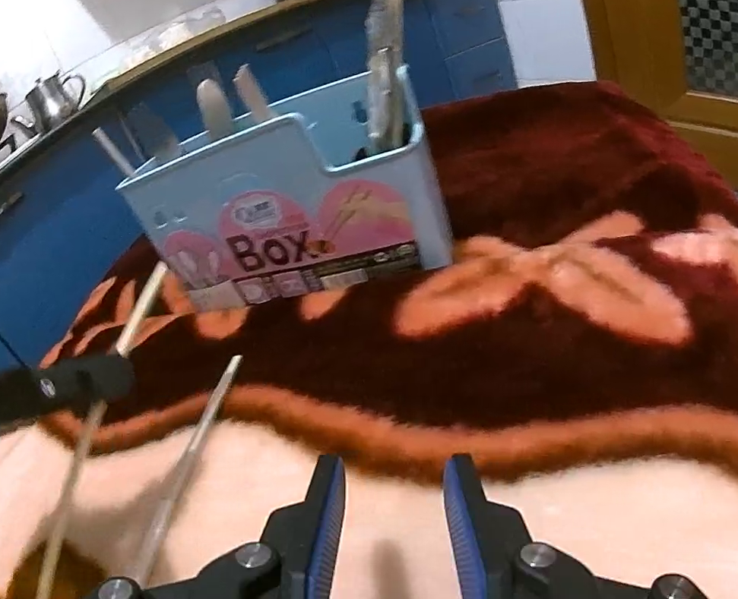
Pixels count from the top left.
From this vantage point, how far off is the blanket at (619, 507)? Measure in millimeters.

121 millimeters from the camera.

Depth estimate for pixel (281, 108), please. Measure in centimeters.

About 27.8 centimeters from the camera.

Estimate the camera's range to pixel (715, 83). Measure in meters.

0.981 meters, roughly.

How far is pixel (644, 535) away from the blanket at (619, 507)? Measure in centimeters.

About 1.3 centimeters, straight-line.

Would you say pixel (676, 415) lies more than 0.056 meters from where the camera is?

Yes.

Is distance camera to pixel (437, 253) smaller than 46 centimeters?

Yes.

